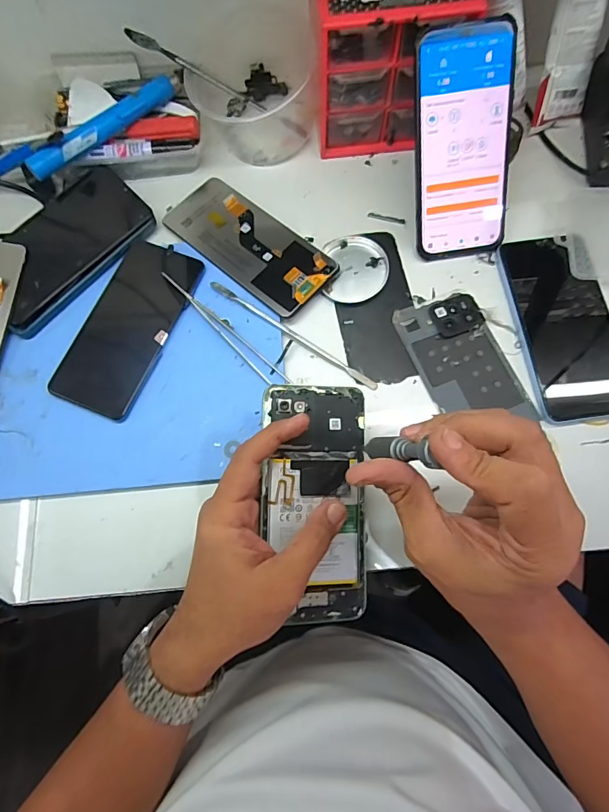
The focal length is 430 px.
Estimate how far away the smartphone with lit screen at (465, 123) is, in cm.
36.2
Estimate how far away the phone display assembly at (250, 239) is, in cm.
39.4
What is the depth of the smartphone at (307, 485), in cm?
30.3
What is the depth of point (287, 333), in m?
0.366
